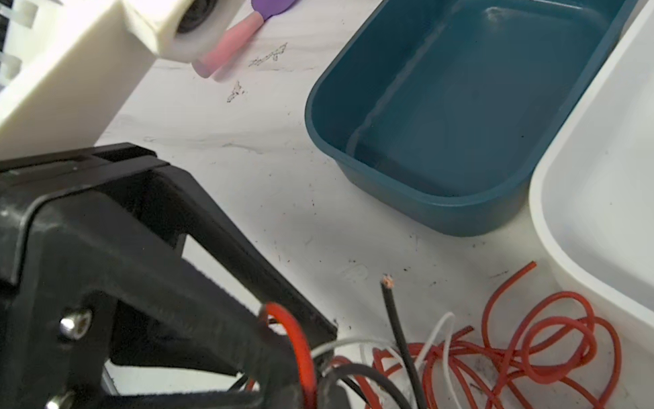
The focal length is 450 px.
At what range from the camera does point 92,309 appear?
11.5cm

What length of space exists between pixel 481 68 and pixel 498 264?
6.29 inches

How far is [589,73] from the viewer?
0.263m

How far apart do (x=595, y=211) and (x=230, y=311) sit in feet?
0.853

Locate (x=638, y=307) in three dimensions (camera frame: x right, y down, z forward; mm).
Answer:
(133, 40, 206)

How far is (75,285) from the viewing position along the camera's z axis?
0.346ft

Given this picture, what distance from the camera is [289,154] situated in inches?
15.73

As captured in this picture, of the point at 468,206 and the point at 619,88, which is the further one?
the point at 619,88

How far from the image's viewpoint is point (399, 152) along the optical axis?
0.359 m

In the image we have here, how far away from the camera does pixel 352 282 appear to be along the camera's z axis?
1.066 feet

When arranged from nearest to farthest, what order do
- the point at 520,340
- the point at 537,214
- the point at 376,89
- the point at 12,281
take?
the point at 12,281, the point at 537,214, the point at 520,340, the point at 376,89

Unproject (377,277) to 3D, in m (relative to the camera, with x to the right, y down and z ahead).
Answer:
(0.034, 0.045, 0.320)

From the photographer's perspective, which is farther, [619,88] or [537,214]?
[619,88]

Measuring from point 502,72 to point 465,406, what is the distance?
0.234 meters

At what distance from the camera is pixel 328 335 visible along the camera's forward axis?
0.475ft

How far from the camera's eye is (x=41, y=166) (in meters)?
0.125

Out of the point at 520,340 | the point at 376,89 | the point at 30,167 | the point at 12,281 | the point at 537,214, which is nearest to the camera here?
the point at 12,281

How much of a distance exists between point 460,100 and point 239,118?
212mm

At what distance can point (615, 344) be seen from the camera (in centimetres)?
25.5

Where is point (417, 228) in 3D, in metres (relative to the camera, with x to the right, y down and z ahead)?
(0.063, 0.014, 0.328)

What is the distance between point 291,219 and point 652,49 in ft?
0.894

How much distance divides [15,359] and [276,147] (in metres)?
0.315
